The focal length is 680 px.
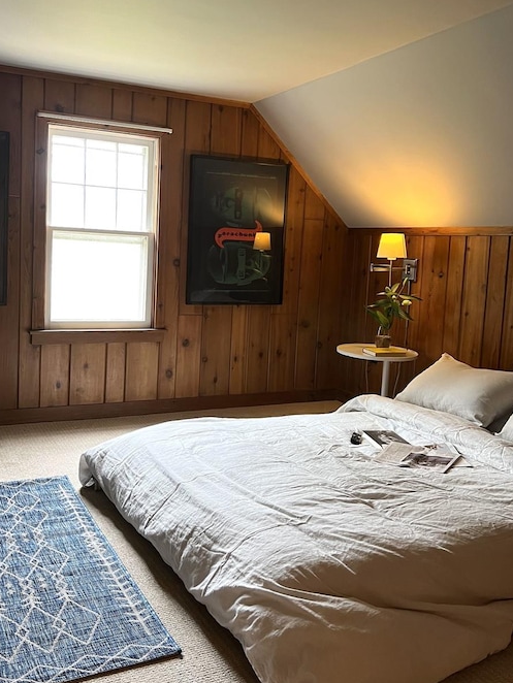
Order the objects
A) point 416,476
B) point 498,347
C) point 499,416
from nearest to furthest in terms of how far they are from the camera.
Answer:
point 416,476, point 499,416, point 498,347

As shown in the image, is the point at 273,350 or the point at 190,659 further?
the point at 273,350

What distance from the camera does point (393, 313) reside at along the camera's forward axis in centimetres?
480

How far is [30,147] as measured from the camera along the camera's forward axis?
4437 millimetres

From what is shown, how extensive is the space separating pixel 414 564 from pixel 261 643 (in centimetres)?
56

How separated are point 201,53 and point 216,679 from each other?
319cm

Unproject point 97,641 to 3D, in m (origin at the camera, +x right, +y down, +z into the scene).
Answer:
(-0.52, 0.98, 2.26)

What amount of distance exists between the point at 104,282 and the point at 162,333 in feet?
1.88

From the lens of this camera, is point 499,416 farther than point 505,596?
Yes

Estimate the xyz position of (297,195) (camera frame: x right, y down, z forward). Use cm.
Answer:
(33, -119, 549)

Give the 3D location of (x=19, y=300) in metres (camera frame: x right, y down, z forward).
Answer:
(-1.60, -0.28, 4.53)

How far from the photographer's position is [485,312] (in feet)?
14.7

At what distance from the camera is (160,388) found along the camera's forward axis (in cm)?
517

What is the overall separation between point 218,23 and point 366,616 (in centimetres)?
276

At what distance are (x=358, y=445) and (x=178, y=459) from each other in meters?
0.89

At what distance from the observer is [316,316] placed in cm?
574

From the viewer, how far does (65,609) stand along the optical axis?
242 cm

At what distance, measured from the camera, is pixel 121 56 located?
396cm

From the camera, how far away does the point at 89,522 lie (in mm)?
3111

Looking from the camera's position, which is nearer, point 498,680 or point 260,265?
point 498,680

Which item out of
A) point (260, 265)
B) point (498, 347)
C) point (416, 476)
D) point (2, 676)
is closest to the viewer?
point (2, 676)

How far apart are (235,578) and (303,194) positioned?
3.86 meters

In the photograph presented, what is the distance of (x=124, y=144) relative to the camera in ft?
15.8
